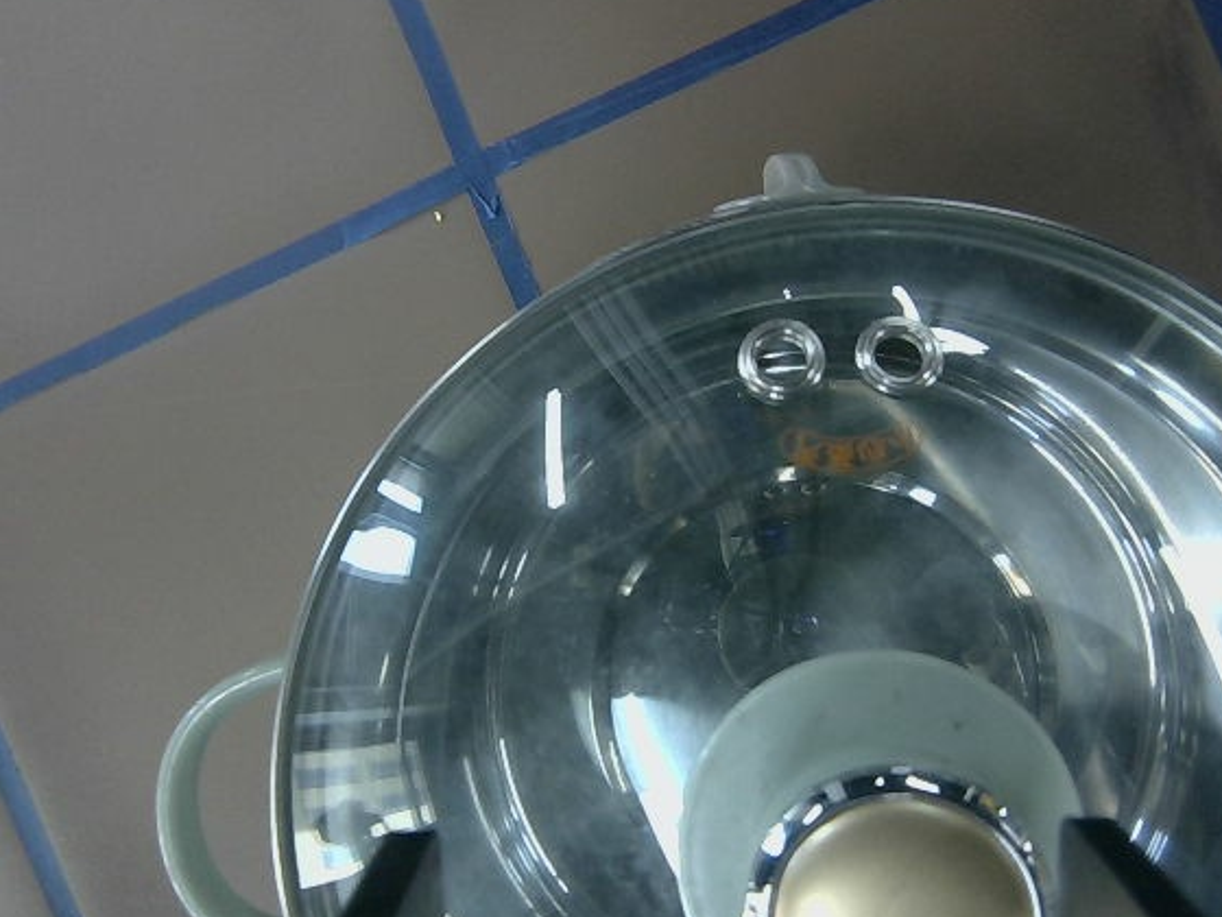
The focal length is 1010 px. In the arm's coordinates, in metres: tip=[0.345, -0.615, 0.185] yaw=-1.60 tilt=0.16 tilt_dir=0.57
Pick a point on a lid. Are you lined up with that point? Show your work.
Lid: pixel (1065, 540)
Spot straight below the gripper: (742, 846)
Error right in the picture ≈ 0.082 m
Error up in the picture ≈ 0.044 m
Picture right, in the arm's axes = (cos(yaw), sin(yaw)) = (cos(-1.60), sin(-1.60)) = (-0.029, -1.000)
Picture up, in the arm's axes = (-sin(yaw), cos(yaw)) = (1.000, -0.029)
Move = error right × picture right + error up × picture up = 0.082 × (-0.029, -1.000) + 0.044 × (1.000, -0.029) = (0.042, -0.083) m
Goal = tip + move = (0.345, -0.615) + (0.042, -0.083) = (0.387, -0.698) m
Length of the move = √(0.042² + (-0.083)²) = 0.093 m
Lined up (within 0.02 m)? 0.093 ≥ 0.02, so no
